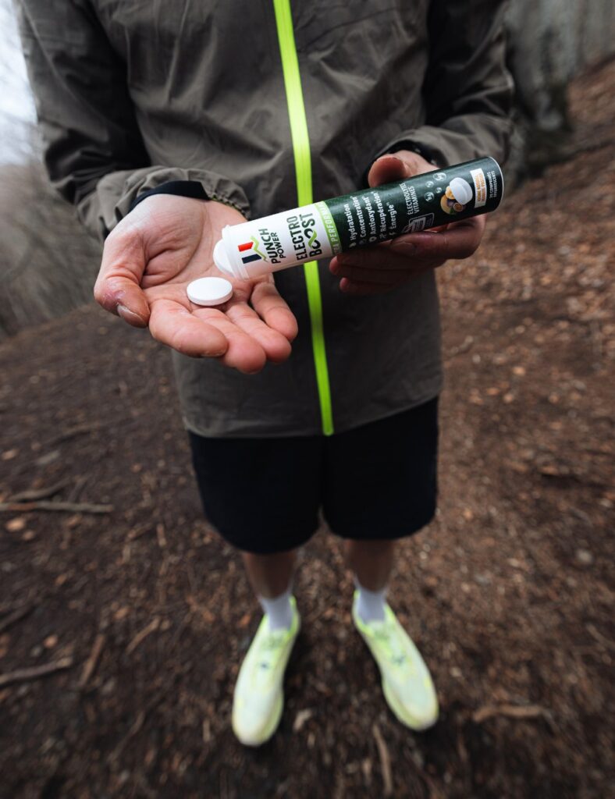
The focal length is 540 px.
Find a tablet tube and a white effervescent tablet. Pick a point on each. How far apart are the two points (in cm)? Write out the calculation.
Tablet tube: at (360, 220), depth ≈ 26.6 cm
White effervescent tablet: at (209, 291), depth ≈ 28.3 cm
Difference in the image plane ≈ 8.4 cm
Depth difference = 28.3 - 26.6 = 1.7 cm
Total distance = √(difference in the image plane² + depth difference²) = √(8.4² + 1.7²) = 8.6 cm
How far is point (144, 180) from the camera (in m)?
0.291
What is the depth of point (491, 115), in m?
0.336
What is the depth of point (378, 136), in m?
0.302
